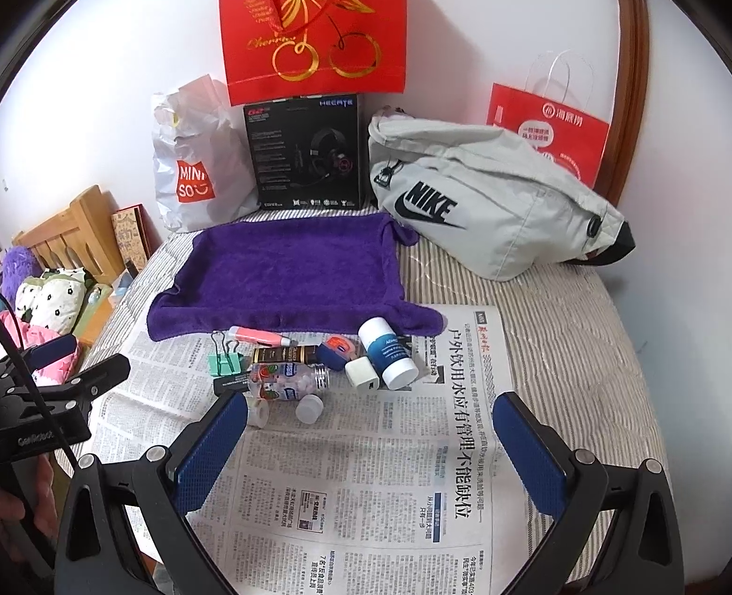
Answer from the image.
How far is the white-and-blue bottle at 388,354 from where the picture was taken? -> The distance between the lens and the white-and-blue bottle at 388,354 is 28.6 cm.
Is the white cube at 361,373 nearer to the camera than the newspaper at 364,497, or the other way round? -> Of the two, the newspaper at 364,497 and the white cube at 361,373, the one nearest the camera is the newspaper.
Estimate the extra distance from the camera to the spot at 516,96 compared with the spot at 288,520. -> The range offset of the spot at 516,96 beyond the spot at 288,520 is 15.5 cm.
